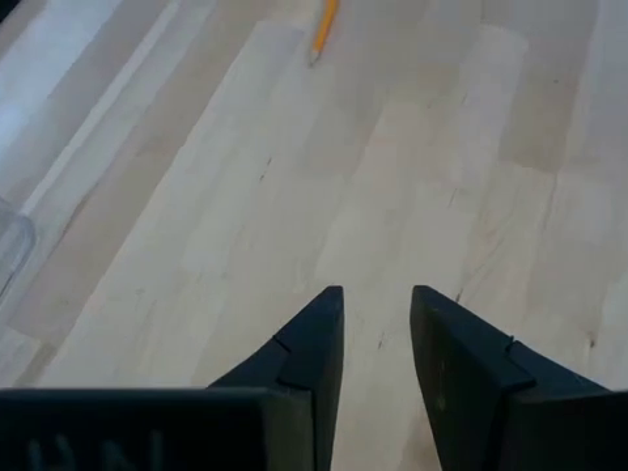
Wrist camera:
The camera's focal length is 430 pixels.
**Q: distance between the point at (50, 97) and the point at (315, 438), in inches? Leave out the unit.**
17

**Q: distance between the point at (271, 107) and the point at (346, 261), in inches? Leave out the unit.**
6

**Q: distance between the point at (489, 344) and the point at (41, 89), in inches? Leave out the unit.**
18

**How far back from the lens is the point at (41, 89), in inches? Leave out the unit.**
15

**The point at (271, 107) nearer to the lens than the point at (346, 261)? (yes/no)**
No

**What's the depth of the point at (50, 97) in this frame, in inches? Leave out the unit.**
15

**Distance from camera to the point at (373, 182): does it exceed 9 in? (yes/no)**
Yes

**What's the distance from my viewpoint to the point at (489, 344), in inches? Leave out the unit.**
3

